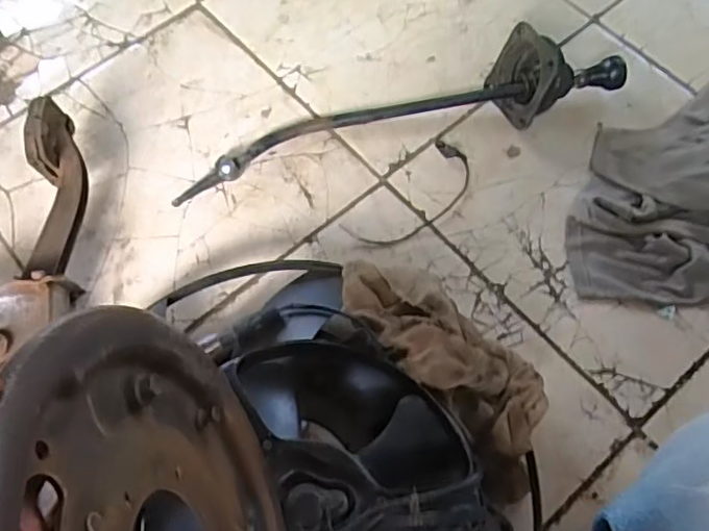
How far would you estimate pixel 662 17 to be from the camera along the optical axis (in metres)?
0.828

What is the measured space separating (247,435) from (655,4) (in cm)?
77.2

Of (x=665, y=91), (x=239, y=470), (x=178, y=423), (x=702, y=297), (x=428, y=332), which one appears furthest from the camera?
(x=665, y=91)

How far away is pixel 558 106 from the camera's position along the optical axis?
0.790 meters

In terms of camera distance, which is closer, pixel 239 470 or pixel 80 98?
pixel 239 470

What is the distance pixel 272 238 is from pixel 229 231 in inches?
2.05

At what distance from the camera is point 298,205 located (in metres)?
0.756

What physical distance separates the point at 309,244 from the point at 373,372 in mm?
181

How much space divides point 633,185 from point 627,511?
530 millimetres

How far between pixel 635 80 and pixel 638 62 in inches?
1.11

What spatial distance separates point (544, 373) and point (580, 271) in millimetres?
128

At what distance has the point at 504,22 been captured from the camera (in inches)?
32.96

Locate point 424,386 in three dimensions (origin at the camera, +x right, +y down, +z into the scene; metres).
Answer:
(0.064, 0.110, 0.565)

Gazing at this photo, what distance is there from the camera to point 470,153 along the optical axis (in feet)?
2.542

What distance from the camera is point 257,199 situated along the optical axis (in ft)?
2.488

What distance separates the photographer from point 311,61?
32.48 inches

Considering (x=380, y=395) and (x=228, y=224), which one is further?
(x=228, y=224)

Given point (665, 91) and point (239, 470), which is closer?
point (239, 470)

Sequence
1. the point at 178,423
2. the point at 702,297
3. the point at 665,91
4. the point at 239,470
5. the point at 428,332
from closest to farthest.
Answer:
1. the point at 178,423
2. the point at 239,470
3. the point at 428,332
4. the point at 702,297
5. the point at 665,91

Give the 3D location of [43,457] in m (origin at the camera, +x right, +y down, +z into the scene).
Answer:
(-0.139, 0.086, 0.279)

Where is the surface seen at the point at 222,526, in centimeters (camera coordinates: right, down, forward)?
(-8.8, 17.4, 41.4)

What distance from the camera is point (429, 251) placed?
734 millimetres

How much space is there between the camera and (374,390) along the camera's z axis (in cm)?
63.9
